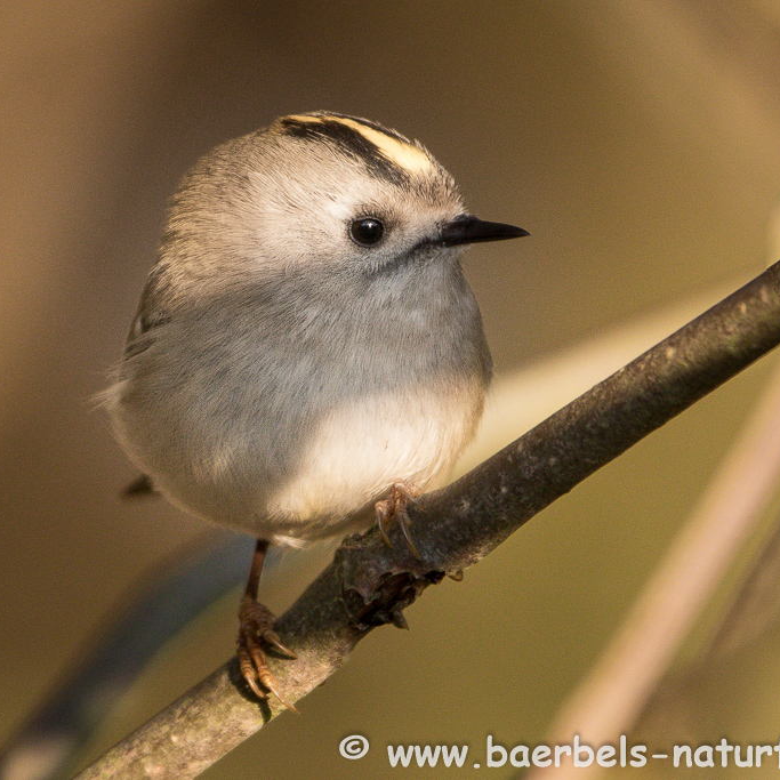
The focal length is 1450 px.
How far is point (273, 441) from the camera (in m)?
0.14
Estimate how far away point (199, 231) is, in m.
0.16
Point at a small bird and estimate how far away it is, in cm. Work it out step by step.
Location: (304, 340)
Endpoints: (243, 677), (361, 120)
Size in pixels = sqrt((361 - 243)^2 + (677 - 120)^2) = 569 px
Physical size ≈ 5.9 cm
Depth = focal length * physical size / size in pixels = 1450 * 5.9 / 569 = 15.0 cm
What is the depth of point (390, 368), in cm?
14.6
